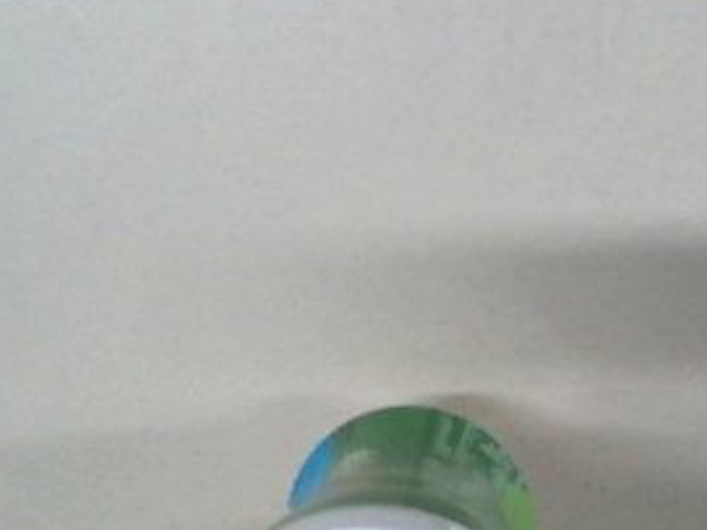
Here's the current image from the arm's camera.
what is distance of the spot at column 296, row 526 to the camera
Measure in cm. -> 14.3 cm
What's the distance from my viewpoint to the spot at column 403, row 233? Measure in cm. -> 23.1 cm
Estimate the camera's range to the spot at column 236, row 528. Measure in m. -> 0.249 m
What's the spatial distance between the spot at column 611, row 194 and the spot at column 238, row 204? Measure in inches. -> 3.4 in
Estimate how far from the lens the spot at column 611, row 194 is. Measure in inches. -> 8.8 in
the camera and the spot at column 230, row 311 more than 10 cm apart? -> Yes
